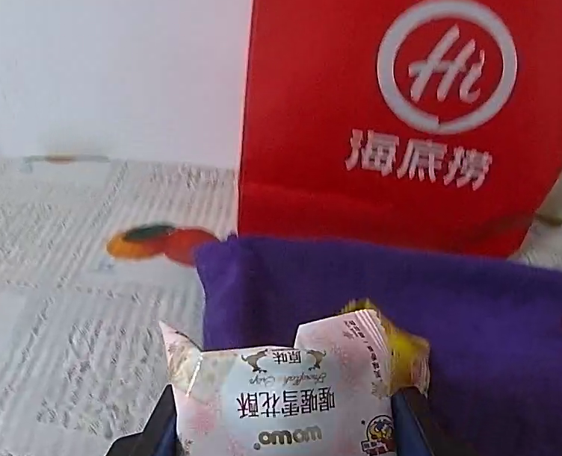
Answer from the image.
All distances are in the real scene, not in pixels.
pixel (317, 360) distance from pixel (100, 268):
23.0 centimetres
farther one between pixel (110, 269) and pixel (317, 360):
pixel (110, 269)
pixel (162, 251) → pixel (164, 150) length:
13.5 centimetres
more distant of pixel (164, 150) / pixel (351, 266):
pixel (164, 150)
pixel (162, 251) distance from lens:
31.4 centimetres
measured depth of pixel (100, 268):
29.2 centimetres
